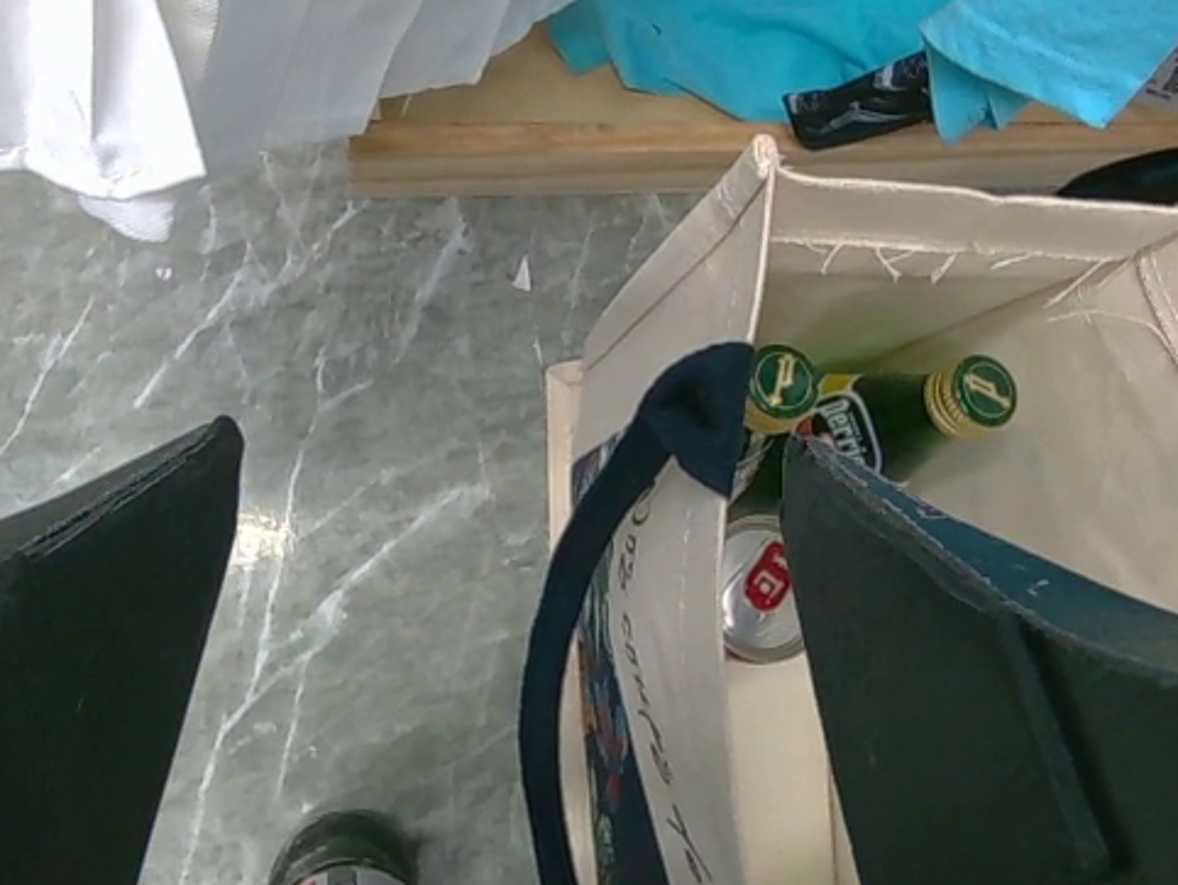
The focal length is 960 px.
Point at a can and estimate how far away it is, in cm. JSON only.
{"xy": [758, 592], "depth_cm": 34.1}
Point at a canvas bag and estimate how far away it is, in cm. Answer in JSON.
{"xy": [1123, 316], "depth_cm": 29.6}
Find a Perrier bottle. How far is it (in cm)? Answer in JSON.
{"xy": [883, 419], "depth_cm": 35.7}
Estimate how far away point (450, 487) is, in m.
0.462
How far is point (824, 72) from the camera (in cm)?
56.4
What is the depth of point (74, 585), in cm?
9.8
